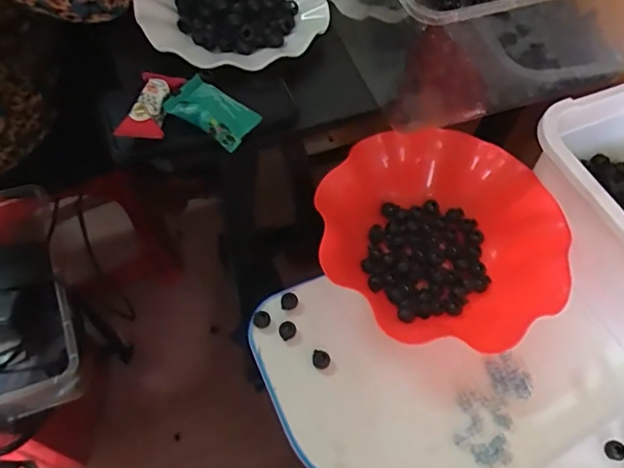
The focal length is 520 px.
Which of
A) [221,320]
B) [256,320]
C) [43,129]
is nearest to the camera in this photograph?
[256,320]

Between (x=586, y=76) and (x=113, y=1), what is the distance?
1.541 ft

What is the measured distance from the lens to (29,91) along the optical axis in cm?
67.5

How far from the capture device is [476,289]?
50.7 cm

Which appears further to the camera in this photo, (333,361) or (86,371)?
(86,371)

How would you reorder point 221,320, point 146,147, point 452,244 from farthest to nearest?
point 221,320 > point 452,244 > point 146,147

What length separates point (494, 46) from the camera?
514 mm

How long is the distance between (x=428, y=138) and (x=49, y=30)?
1.548 ft

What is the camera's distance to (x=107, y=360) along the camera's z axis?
43.10 inches

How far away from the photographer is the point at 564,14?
1.733 feet

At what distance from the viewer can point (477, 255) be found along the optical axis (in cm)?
52.0

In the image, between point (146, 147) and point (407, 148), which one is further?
point (407, 148)

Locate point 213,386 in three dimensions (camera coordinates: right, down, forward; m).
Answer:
(-0.207, 0.323, 1.093)

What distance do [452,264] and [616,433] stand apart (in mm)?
198

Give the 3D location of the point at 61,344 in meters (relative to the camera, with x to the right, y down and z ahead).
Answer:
(-0.372, 0.164, 0.769)

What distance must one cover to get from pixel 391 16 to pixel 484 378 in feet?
1.190

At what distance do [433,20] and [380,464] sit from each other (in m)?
0.337

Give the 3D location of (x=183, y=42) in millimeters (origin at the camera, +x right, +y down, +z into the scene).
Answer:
(-125, -186, 504)

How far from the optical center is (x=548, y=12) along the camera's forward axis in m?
0.528

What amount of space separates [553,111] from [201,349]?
0.886m

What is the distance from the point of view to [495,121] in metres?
0.648

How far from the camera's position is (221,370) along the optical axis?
111.1cm

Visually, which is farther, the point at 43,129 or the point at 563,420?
the point at 43,129
